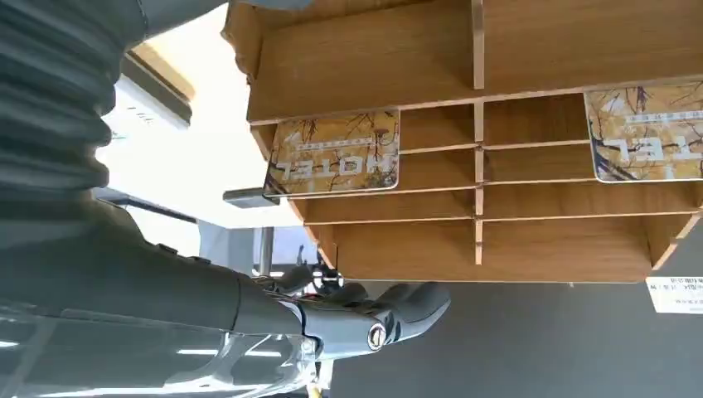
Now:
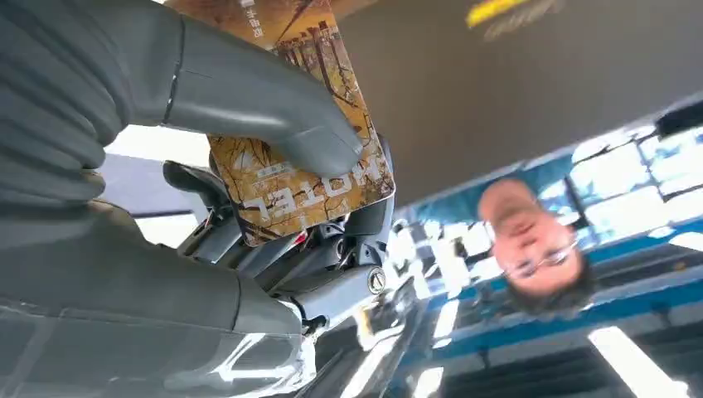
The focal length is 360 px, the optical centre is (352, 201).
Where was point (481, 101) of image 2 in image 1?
[472, 342]
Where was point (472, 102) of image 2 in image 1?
[463, 338]
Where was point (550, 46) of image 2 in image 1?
[551, 320]
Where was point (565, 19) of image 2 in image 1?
[573, 301]
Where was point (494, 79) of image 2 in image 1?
[491, 326]
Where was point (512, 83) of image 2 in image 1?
[506, 339]
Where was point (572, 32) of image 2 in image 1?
[575, 317]
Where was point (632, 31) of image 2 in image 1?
[630, 346]
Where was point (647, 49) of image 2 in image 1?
[639, 371]
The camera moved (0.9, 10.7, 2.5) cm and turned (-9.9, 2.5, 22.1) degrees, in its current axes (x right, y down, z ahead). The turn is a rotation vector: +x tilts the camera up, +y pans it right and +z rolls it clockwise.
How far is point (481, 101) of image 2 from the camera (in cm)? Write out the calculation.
In image 1: (472, 342)
Lens distortion: small
With the camera's turn undone = (472, 342) rotated by (9.9, -2.5, -22.1) degrees = (481, 225)
Parallax in y = 225 - 101 = 124 px
Pixels from centre = 225 - 201 = 24 px
Depth = (focal length * move down - pixels from centre * move ahead) / parallax = (360 * 10.7 - 24 * 2.5) / 124 = (3852 - 60) / 124 = 3792 / 124 = 30.6 cm
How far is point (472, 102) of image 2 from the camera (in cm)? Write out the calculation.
In image 1: (463, 338)
Lens distortion: small
With the camera's turn undone = (463, 338) rotated by (9.9, -2.5, -22.1) degrees = (472, 225)
Parallax in y = 225 - 102 = 123 px
Pixels from centre = 225 - 201 = 24 px
Depth = (focal length * move down - pixels from centre * move ahead) / parallax = (360 * 10.7 - 24 * 2.5) / 123 = (3852 - 60) / 123 = 3792 / 123 = 30.8 cm
